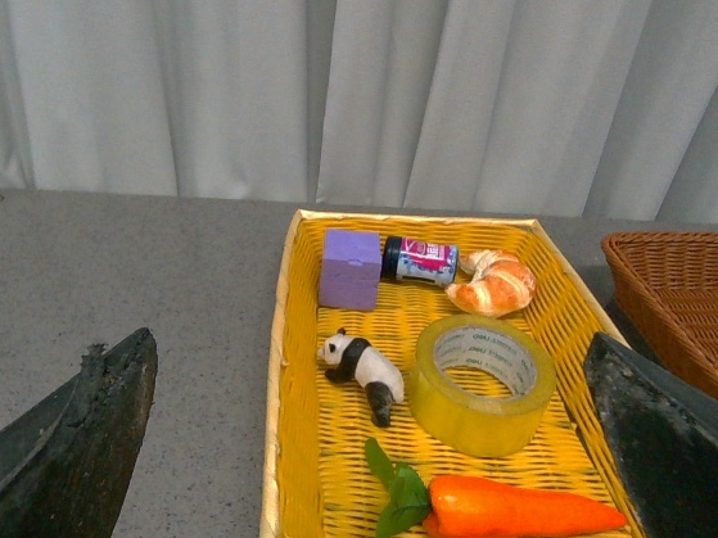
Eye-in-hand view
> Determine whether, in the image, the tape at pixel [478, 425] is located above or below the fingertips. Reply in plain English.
In the image, the tape at pixel [478, 425] is below the fingertips.
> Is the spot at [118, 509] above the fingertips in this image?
No.
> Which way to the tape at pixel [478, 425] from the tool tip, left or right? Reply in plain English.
Aligning the TCP with the tape at pixel [478, 425] requires a shift to the right.
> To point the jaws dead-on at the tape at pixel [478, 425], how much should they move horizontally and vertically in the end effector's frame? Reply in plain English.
The sideways and vertical offset from the gripper's axis to the tape at pixel [478, 425] is 10.7 cm to the right and 23.0 cm down.
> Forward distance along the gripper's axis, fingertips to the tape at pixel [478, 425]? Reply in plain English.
Depth-wise, along the approach, the tape at pixel [478, 425] lies in front of the fingers by 18.3 cm.
